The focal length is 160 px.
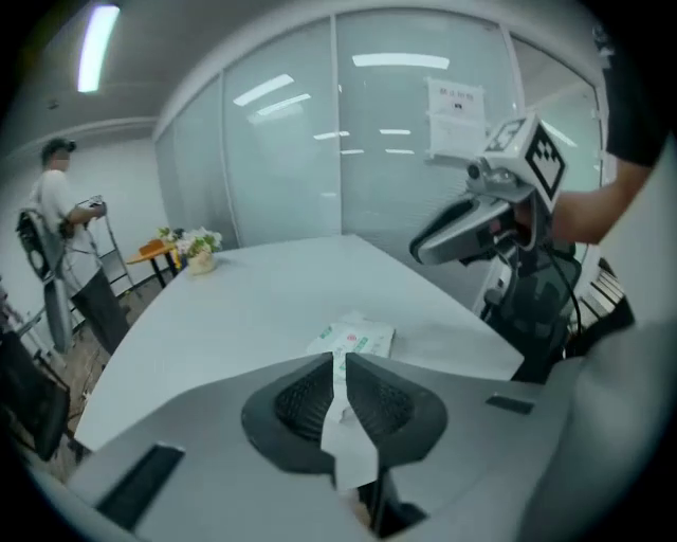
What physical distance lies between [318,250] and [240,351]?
602mm

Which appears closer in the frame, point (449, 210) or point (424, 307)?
point (449, 210)

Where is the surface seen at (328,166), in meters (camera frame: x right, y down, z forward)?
(-0.070, -0.696, 0.940)

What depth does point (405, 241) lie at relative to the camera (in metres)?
1.001

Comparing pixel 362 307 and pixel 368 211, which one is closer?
pixel 362 307

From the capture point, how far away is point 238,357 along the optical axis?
0.902ft

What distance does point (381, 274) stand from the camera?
1.877 feet

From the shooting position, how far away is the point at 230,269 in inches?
24.98

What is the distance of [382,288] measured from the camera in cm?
49.3

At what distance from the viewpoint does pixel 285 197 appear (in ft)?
3.791

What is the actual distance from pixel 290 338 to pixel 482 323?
0.484 m

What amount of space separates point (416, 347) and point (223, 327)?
0.457 meters

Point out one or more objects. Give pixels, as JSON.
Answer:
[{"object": "frosted glass wall", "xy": [276, 148]}]

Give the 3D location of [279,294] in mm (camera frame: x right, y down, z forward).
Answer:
(-183, 70, 473)

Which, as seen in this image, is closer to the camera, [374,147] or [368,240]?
[374,147]

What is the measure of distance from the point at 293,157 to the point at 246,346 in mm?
1200

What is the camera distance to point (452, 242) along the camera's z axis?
12.9 cm

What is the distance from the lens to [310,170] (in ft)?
3.254
